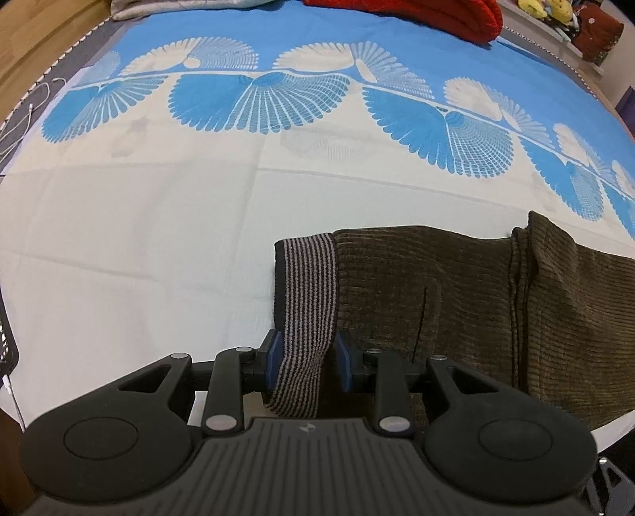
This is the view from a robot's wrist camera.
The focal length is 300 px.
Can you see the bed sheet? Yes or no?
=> yes
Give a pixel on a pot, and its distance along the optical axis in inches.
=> I don't see any pot in this image.
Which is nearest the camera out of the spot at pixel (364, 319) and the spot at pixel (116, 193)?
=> the spot at pixel (364, 319)
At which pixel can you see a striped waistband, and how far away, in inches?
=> (307, 301), 8.2 inches
